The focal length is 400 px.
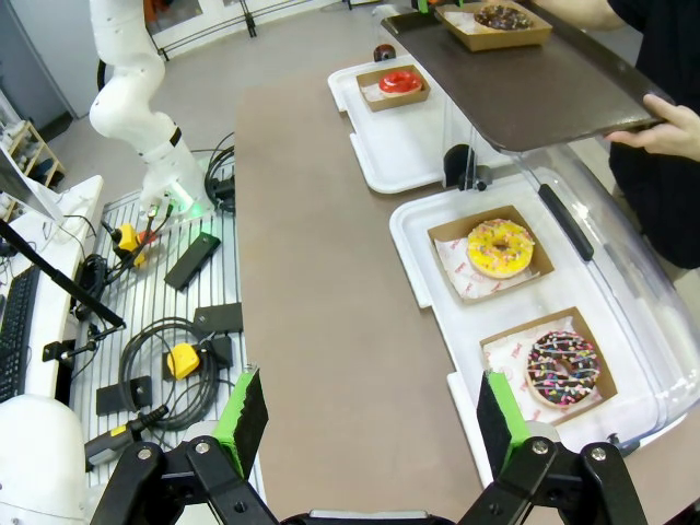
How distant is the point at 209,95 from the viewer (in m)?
2.81

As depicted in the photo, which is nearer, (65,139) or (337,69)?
(337,69)

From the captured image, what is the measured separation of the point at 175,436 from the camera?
0.63 m

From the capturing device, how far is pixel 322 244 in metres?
0.63

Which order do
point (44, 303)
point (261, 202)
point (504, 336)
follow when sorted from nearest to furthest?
point (504, 336)
point (261, 202)
point (44, 303)

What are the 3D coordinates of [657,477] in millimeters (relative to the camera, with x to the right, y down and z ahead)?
(383, 257, 336)

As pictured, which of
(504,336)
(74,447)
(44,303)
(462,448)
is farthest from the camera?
(44,303)

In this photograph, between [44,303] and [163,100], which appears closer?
[44,303]

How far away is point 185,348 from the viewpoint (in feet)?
2.29

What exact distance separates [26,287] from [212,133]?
190.5 centimetres

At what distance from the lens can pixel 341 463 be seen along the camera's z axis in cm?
44.1

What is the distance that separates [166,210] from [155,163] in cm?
12.5

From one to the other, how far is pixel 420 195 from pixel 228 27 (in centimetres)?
411.0

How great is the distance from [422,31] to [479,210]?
298 mm

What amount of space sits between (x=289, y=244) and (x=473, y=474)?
44.1 cm

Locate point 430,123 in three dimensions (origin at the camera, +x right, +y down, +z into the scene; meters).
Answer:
(0.159, -0.297, 0.745)

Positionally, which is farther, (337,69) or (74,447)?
(337,69)

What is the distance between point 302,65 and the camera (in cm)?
280.3

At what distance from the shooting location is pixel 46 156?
261.2cm

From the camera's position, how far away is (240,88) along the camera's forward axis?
2.78m

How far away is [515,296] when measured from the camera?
505 millimetres

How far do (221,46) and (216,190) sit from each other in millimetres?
3428

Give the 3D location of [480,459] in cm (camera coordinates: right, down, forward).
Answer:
(14.4, 20.9, 39.0)
